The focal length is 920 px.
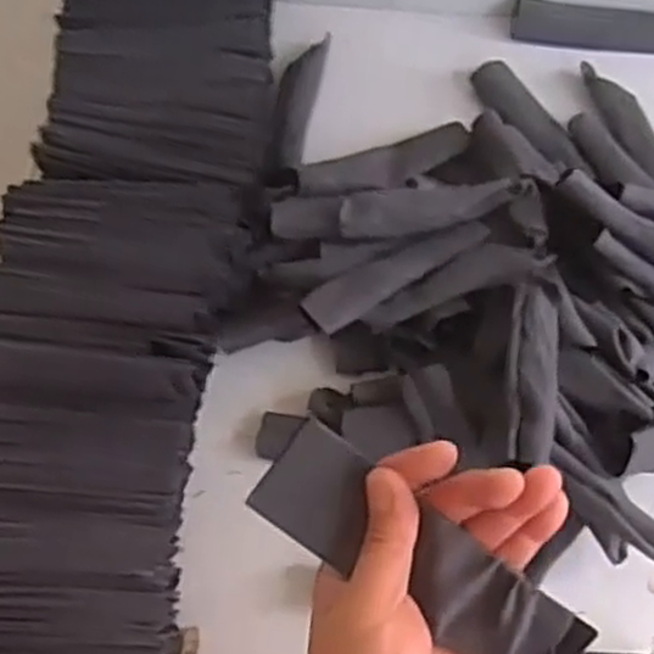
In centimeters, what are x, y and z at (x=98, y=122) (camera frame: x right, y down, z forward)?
(-16.0, -14.2, 71.4)

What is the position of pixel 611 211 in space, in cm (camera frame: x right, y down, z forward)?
(20.8, -8.4, 66.9)

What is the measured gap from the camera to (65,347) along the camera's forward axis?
2.207 ft

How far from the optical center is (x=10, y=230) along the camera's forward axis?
0.700 metres

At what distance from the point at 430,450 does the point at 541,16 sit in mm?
594

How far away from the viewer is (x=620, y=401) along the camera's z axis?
2.021ft

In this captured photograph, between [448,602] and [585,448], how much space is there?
27.3cm

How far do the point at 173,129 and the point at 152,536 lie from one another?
298mm

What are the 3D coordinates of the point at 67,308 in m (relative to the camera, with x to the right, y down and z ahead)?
(-0.184, -0.010, 0.703)

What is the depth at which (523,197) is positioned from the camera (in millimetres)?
718

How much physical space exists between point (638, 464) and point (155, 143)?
1.363ft

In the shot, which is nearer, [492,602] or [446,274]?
[492,602]

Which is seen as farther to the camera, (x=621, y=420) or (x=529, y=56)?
(x=529, y=56)

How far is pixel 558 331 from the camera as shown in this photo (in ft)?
2.055

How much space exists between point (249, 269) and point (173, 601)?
255 millimetres

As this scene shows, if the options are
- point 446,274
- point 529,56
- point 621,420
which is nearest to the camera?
point 621,420

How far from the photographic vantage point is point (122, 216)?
0.704m

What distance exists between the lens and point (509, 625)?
0.355m

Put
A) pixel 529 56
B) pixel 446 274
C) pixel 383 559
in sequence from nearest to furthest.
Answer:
pixel 383 559 < pixel 446 274 < pixel 529 56

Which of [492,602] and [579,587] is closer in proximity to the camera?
[492,602]

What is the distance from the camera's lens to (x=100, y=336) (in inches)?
26.44

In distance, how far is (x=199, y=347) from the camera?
65.6cm

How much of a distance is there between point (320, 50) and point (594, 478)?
0.472m
